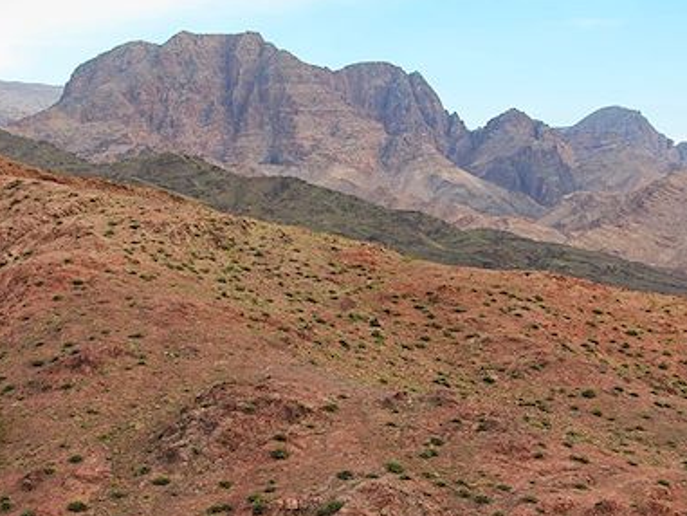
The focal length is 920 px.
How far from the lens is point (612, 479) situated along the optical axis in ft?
139

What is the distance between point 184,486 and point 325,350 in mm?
18869

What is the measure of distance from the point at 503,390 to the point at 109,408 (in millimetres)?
25206

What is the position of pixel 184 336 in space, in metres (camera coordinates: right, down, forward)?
(-9.46, 4.69, 54.31)

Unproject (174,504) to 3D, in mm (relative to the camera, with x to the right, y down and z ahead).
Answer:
(-7332, 10643, 39306)

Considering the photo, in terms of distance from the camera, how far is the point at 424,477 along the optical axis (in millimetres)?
41730

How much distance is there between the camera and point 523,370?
61404 millimetres

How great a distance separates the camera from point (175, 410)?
46.2 m

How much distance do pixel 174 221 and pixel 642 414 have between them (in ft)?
131

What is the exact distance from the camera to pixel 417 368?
197 ft

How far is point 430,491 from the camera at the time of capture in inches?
1591

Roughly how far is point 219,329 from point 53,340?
982 centimetres

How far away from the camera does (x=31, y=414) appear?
152 feet

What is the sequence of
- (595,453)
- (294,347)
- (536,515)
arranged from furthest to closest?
(294,347) → (595,453) → (536,515)

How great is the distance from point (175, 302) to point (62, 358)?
9574 millimetres

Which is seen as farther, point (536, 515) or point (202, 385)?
point (202, 385)

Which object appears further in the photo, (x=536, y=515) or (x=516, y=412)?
(x=516, y=412)

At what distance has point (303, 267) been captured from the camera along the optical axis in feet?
246

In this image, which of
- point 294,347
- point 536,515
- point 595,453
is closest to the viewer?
point 536,515

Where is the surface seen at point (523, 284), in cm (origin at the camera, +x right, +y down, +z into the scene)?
(1516, 225, 7806)

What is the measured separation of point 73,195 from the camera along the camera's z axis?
259 feet

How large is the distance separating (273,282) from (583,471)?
32.6m
